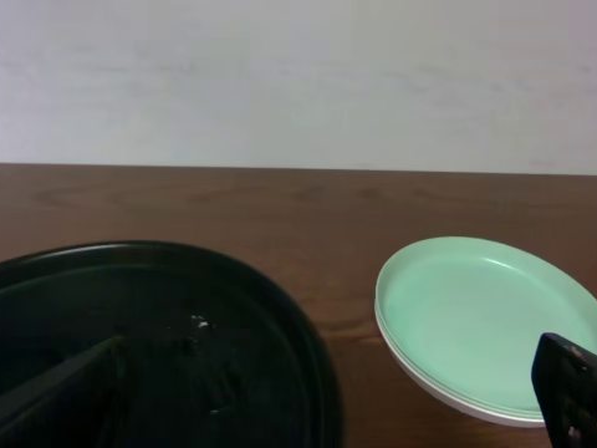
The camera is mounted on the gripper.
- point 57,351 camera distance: 30.9 cm.
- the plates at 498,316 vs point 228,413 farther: The plates at 498,316.
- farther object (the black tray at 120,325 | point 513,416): The black tray at 120,325.
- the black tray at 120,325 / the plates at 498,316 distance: 31.2 cm.
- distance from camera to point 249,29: 51.0 cm.
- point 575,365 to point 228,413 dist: 23.3 cm.
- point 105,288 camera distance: 36.9 cm.
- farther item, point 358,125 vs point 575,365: Point 358,125.
